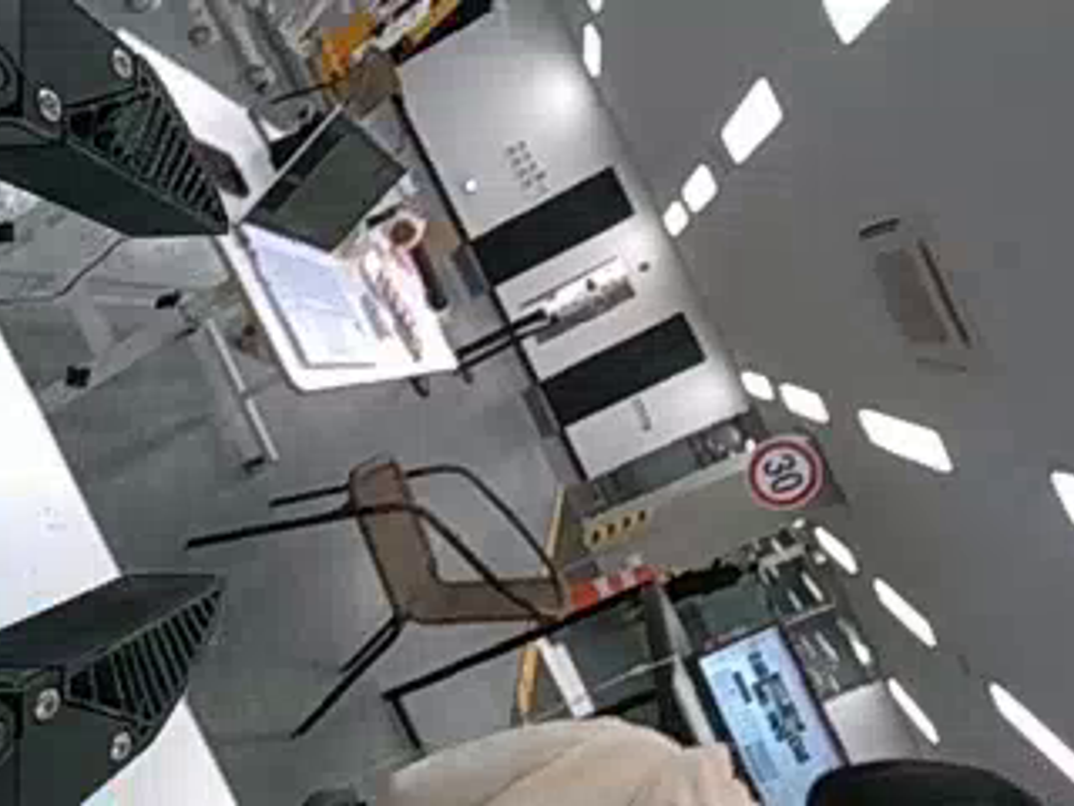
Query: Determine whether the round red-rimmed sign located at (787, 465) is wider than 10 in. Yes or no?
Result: Yes.
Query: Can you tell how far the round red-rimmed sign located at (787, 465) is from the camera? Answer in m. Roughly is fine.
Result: Roughly 4.58 m.
